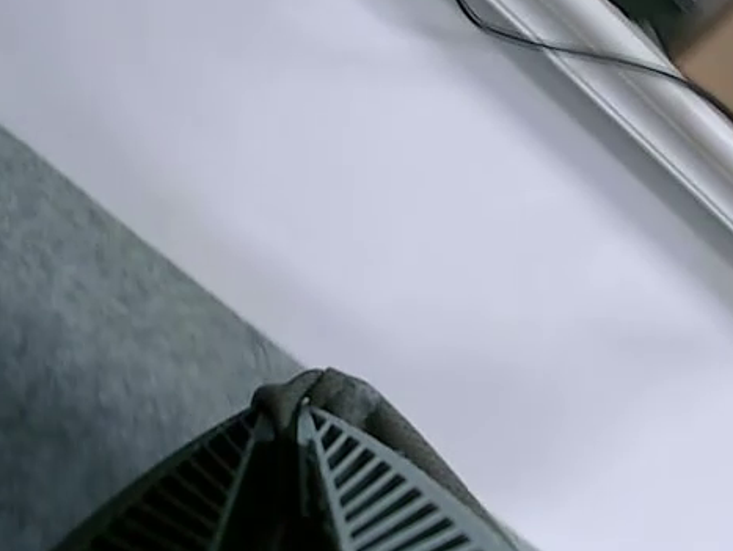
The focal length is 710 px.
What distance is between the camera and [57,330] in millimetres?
362

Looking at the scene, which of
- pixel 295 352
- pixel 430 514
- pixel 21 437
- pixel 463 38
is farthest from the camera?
pixel 295 352

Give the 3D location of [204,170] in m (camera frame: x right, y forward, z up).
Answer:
(-0.095, 0.417, 0.062)

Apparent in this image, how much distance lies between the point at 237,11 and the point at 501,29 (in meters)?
0.13

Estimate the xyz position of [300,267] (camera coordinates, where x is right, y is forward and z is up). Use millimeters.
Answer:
(-41, 436, 5)

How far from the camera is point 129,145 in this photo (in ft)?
1.38

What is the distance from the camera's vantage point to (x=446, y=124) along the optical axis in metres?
0.38

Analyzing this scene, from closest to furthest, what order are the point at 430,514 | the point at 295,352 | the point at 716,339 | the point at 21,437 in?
1. the point at 430,514
2. the point at 21,437
3. the point at 716,339
4. the point at 295,352

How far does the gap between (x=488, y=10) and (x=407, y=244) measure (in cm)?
13.4

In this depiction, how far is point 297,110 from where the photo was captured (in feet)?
1.27

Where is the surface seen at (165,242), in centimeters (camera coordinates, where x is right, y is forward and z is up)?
(-12.8, 44.7, 2.1)

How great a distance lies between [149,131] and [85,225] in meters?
0.07

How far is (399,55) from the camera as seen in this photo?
36.3cm

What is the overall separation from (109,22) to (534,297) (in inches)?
11.04

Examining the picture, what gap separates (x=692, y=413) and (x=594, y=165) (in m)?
0.17

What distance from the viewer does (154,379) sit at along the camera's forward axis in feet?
1.26

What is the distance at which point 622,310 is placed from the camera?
0.41m

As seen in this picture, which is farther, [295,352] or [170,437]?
[295,352]

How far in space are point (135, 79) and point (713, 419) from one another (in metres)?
0.39

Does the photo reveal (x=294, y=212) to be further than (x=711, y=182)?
Yes

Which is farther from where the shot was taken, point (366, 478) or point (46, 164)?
point (46, 164)

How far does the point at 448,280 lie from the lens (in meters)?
0.42

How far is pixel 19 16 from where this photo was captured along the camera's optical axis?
394 mm
